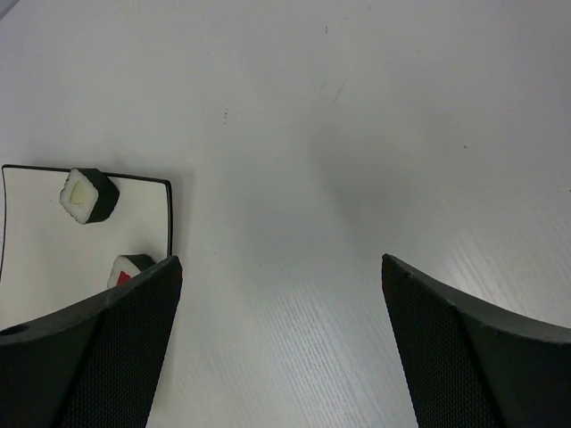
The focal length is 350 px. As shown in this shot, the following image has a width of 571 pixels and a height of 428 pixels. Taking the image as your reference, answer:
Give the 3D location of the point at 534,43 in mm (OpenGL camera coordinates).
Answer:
(162, 111, -223)

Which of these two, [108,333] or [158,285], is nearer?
[108,333]

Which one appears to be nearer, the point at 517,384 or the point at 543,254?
the point at 517,384

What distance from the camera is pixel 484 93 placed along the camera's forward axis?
9.11 inches

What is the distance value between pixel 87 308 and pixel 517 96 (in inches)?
10.40

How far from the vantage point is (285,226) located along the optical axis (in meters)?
0.274

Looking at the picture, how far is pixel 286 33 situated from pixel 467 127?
160 millimetres

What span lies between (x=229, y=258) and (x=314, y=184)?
93 mm

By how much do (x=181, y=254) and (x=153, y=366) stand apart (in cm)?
19.4

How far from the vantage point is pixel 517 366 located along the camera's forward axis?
0.200ft

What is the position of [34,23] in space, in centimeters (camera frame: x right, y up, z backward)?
(-28.6, 21.9, -39.5)

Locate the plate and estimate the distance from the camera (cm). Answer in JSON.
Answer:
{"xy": [53, 232], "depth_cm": 35.1}

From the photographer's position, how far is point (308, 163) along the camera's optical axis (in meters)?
0.271

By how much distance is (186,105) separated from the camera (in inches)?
12.37

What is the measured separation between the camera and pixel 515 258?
0.721 feet

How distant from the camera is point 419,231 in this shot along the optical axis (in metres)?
0.240

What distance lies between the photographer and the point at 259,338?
276mm

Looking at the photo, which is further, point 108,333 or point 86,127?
point 86,127
